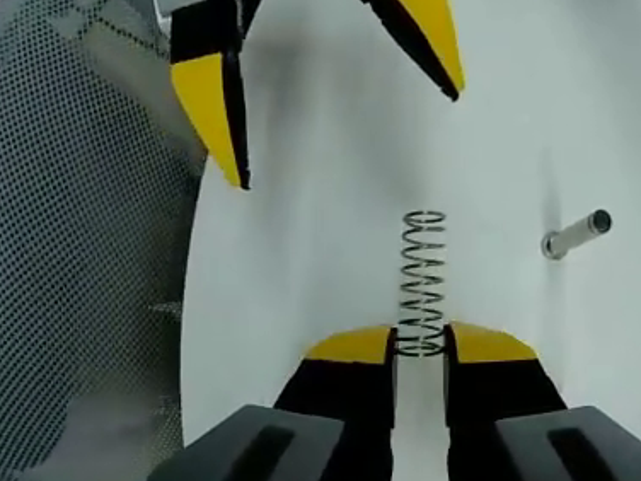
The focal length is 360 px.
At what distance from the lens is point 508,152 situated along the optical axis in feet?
0.635

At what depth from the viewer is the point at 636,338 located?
151 millimetres

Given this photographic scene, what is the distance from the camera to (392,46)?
22.6cm

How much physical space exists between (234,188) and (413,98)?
0.130 m

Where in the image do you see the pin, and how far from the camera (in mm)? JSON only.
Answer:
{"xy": [577, 232], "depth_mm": 138}

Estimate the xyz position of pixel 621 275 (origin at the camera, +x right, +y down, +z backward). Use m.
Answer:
(0.175, 0.031, -0.162)

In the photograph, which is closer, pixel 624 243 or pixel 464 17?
pixel 624 243

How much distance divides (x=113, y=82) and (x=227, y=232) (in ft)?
0.428

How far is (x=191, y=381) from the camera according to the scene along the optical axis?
20.7 centimetres

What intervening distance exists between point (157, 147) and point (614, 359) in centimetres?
33.5

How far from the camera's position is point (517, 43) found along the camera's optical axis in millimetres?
207

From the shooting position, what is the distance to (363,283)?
197mm

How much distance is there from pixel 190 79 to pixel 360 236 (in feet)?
0.413

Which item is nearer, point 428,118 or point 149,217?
point 428,118

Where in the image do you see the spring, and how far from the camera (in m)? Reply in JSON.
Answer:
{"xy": [423, 268], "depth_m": 0.192}

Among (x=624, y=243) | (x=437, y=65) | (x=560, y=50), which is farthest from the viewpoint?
(x=560, y=50)

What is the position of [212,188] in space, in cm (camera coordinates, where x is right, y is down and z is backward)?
(-7.3, -3.1, -23.2)

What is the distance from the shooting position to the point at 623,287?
0.525ft

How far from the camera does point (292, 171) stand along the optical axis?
0.724 feet
